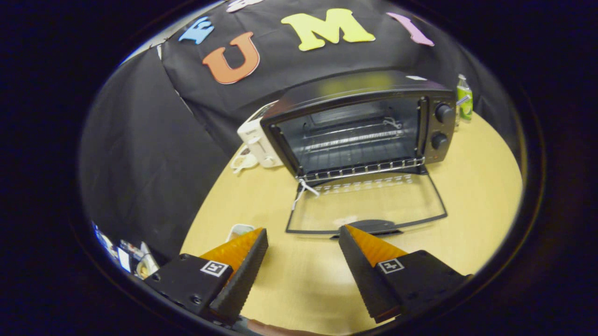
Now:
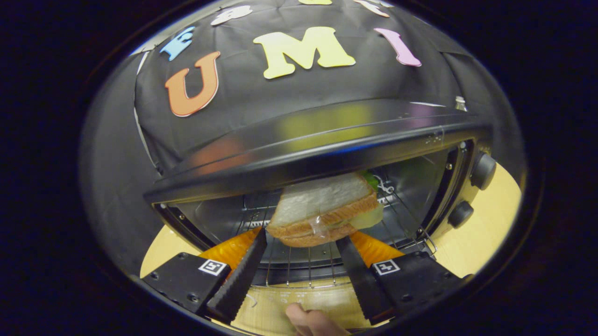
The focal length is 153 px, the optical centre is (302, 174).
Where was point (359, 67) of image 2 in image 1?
[379, 42]
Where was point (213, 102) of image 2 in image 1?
[257, 70]
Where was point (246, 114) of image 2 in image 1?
[289, 78]
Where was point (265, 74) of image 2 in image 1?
[300, 48]
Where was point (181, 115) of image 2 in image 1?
[228, 83]
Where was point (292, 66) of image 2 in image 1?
[322, 41]
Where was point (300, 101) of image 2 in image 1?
[333, 68]
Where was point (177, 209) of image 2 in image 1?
[278, 128]
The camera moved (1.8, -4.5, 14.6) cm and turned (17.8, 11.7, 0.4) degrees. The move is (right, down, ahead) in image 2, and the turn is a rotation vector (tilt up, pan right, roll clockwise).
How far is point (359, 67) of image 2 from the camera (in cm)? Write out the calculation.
In image 1: (379, 42)
Lens distortion: too large to triangulate
Depth ≈ 39.0 cm
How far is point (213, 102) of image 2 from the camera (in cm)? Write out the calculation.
In image 1: (257, 70)
Lens distortion: too large to triangulate
Depth ≈ 43.0 cm
